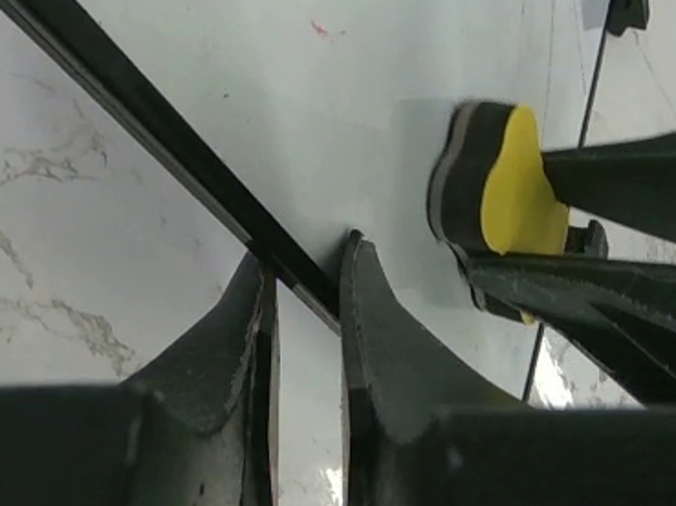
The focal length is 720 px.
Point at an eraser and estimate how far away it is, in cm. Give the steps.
Location: (512, 186)
Edges: (481, 102), (504, 252)
Span in pixels = √((504 − 481)² + (252 − 102)²) = 152 px
Actual span ≈ 4.1 cm
Distance = focal length × actual span / span in pixels = 720 × 4.1 / 152 = 19.4 cm
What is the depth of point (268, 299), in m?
0.113
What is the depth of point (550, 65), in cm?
26.3
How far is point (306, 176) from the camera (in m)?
0.128
